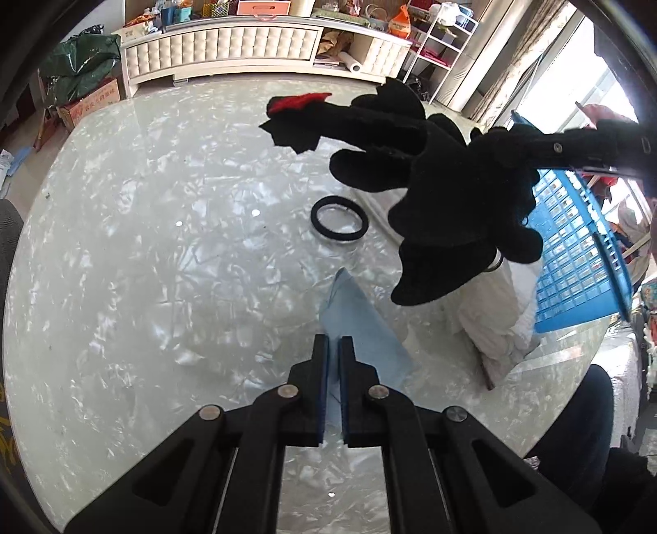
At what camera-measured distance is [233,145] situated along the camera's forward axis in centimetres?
19.6

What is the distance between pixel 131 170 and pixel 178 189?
67 millimetres

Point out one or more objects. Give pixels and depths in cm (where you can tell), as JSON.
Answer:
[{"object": "black hair band", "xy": [338, 221]}, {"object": "light blue cloth", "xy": [361, 321]}, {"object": "pale marbled table", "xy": [164, 288], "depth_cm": 13.1}]

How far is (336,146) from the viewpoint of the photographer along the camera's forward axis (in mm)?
228

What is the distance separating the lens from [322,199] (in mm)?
188

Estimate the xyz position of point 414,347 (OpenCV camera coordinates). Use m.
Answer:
(0.056, 0.049, 0.158)

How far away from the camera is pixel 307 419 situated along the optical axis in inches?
2.66

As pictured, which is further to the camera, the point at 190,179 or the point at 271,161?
the point at 271,161

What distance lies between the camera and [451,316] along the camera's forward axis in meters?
0.17

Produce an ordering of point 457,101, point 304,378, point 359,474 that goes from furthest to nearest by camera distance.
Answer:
point 457,101, point 359,474, point 304,378

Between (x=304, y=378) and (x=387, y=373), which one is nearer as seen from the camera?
(x=304, y=378)

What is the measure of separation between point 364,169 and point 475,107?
2.14 metres

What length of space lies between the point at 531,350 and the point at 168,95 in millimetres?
520

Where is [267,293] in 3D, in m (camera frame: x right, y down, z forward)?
(-0.039, 0.011, 0.149)

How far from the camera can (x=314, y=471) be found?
0.11 meters

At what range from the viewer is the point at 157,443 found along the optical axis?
0.09 metres

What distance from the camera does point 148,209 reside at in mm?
149

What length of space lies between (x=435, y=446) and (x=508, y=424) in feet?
0.54
